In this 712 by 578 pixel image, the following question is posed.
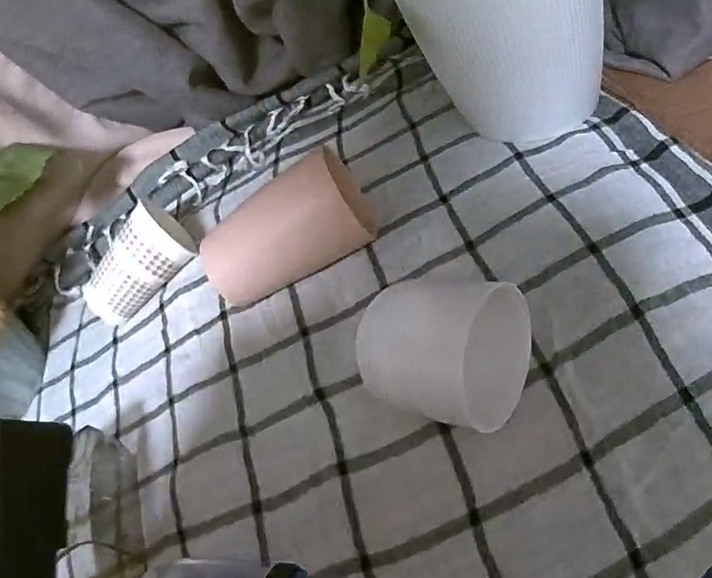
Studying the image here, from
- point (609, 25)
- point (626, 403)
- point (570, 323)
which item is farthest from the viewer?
point (609, 25)

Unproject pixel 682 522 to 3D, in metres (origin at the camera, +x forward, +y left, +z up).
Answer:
(0.189, -0.134, -0.095)

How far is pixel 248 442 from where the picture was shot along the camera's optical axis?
0.326 m

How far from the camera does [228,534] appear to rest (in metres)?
0.293

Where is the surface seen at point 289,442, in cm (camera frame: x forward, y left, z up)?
(31.1, 3.9, -8.5)

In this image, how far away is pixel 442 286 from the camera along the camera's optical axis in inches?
9.84

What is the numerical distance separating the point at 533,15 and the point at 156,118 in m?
0.419

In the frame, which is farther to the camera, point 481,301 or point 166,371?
point 166,371

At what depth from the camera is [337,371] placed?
1.073 feet

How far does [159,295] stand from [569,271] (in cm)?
34.2

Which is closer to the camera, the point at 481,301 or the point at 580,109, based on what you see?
the point at 481,301

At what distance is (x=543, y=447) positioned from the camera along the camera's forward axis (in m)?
0.240

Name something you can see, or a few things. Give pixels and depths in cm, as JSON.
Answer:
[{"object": "plant", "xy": [507, 20], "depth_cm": 30.7}]

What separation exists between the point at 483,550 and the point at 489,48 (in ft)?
0.955

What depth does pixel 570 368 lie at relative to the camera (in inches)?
10.20

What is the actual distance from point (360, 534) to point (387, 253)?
0.184 meters

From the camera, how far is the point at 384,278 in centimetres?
35.9

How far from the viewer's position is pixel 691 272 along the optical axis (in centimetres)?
26.1
